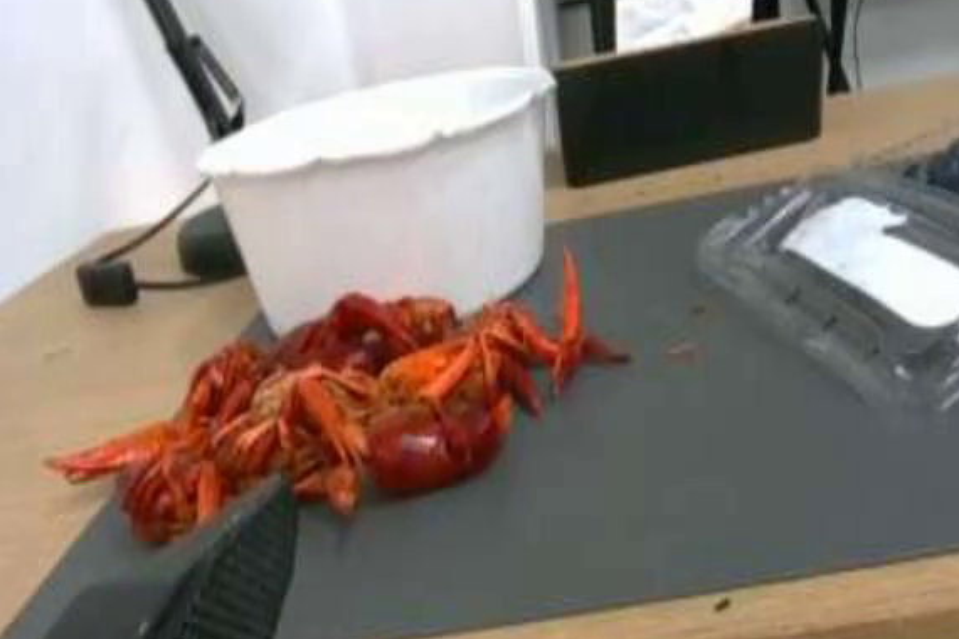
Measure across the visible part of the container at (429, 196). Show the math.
Physical span ≈ 18.7 cm
Opposite edges: (232, 227), (541, 179)
Span in the image = sqrt((541 - 232)^2 + (227 - 179)^2) = 313 px
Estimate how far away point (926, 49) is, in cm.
281.2
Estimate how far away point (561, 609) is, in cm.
27.6
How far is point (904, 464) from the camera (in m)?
0.304
